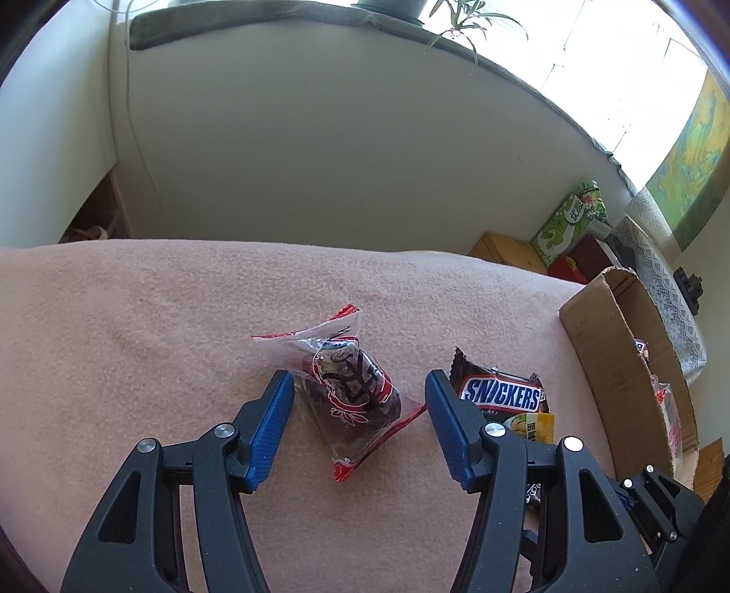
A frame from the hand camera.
What depth does the camera see the point at 343,261 at? No need to be exact. Approximately 177 millimetres.
From the camera's viewpoint, is the point at 406,240 closer in than the pink blanket at 160,342? No.
In this image, which is closer: the point at 556,309 or the point at 534,91? The point at 556,309.
which is deeper the point at 318,303 or the point at 380,109 The point at 380,109.
What is the Euclidean distance between the point at 343,261 and the pink blanket at 160,342? No need to be exact. Approximately 119 millimetres.
How far does the camera sit from the point at 315,453? No need to be exact. Approximately 109 millimetres.
